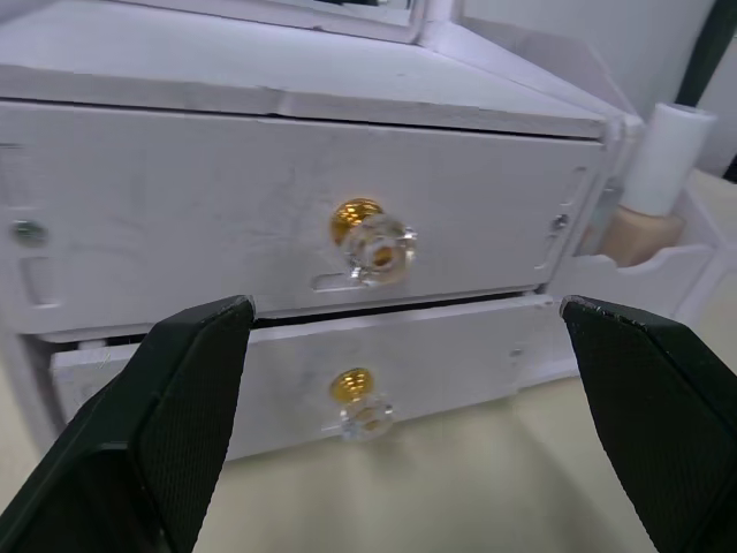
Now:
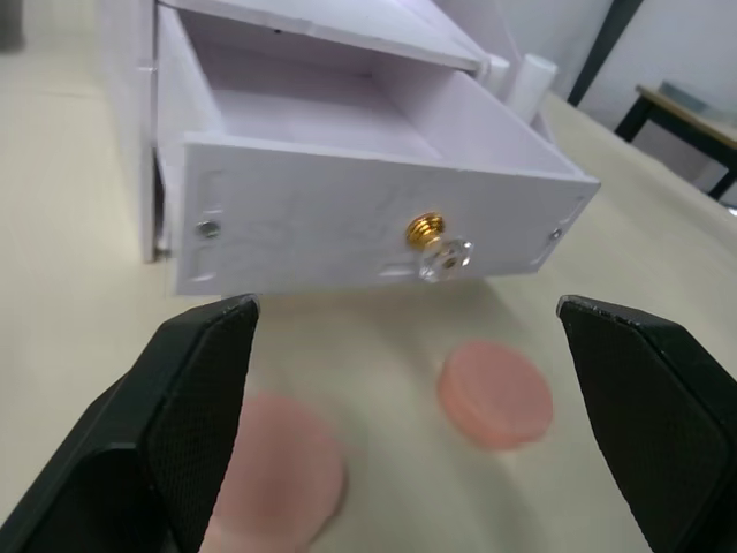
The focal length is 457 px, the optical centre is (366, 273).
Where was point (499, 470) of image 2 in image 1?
out of view
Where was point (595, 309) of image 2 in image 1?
on the gripper
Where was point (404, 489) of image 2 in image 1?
out of view
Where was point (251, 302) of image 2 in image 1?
on the gripper
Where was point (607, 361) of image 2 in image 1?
on the gripper
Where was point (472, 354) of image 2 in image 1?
out of view
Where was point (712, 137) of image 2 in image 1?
out of view
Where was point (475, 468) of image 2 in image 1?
out of view
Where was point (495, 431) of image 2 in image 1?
out of view
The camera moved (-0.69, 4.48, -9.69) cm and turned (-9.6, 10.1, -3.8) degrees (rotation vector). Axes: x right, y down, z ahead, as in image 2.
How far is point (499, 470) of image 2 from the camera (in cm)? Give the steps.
In image 1: out of view, so can't triangulate
Depth: about 18.9 cm
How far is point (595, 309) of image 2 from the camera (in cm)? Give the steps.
In image 1: it moves with the camera, so can't triangulate
Depth: about 8.8 cm
